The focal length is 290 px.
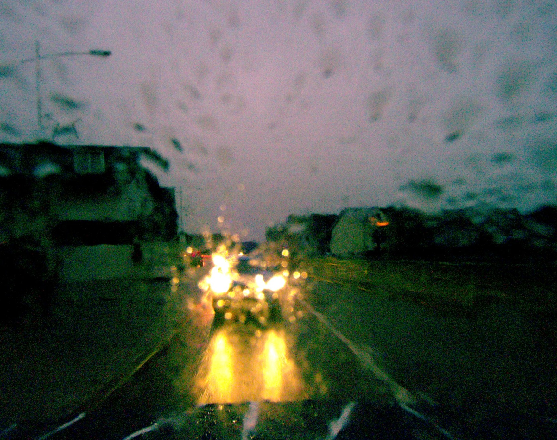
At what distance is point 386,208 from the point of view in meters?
55.3

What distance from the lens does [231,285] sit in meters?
7.22

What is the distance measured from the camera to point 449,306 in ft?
26.8

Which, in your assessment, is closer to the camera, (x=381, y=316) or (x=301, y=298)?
(x=381, y=316)

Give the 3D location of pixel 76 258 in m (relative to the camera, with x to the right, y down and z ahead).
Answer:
(-12.00, 2.27, 15.99)

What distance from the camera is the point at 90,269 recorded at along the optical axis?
1595 centimetres

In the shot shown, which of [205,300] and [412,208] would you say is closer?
[205,300]

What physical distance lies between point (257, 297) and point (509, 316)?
5.70 m

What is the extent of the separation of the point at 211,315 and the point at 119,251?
39.9ft

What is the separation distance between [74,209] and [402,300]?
2071 centimetres

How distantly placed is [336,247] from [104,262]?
151 feet

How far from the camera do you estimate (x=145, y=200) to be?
26.0m

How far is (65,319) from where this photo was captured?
6793 mm

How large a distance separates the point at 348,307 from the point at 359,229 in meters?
42.5

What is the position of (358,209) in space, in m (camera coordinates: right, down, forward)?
(14.12, -1.71, 53.40)

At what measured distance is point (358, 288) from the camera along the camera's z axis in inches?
504

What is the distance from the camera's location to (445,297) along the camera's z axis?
8.69 meters

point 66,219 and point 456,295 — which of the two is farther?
point 66,219

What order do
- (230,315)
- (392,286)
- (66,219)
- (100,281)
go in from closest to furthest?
(230,315)
(392,286)
(100,281)
(66,219)

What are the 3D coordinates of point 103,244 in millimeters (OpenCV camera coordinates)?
(-10399, 1409, 16227)

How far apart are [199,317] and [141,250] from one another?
540 inches

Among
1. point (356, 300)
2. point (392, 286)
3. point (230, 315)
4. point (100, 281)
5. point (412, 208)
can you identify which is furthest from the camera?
point (412, 208)

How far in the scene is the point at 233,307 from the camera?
270 inches
